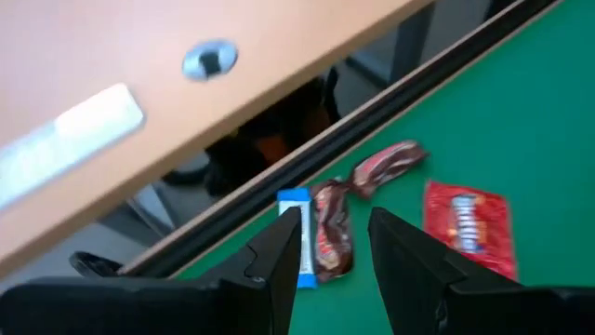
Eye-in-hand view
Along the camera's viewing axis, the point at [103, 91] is 396 millimeters out.
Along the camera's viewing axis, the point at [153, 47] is 432 millimeters out.
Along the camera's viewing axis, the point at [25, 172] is 342 millimeters out.
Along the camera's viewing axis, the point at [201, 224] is 292 millimeters out.
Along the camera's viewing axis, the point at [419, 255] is 68 millimeters out.
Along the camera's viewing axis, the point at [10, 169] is 347 millimeters out.
